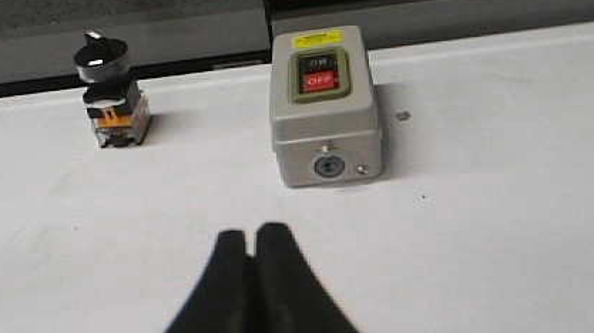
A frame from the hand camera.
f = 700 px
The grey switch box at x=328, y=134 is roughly 5.6 cm across.
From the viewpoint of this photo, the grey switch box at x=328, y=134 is 37.1 cm away.
